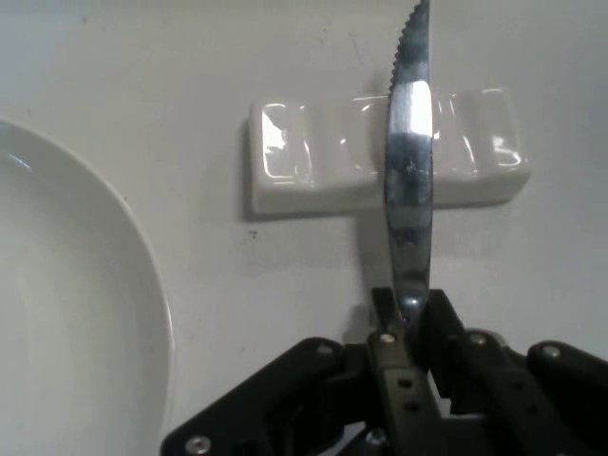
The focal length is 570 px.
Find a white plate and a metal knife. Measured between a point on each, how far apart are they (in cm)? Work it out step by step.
White plate: pixel (67, 323), depth ≈ 20.0 cm
Metal knife: pixel (409, 189), depth ≈ 18.8 cm
Difference across the image ≈ 12.5 cm
Depth difference = 20.0 − 18.8 = 1.2 cm
Straight-line distance = √(difference across the image² + depth difference²) = √(12.5² + 1.2²) = 12.6 cm
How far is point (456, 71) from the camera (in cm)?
24.7
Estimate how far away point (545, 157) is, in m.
0.236
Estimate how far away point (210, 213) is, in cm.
22.1
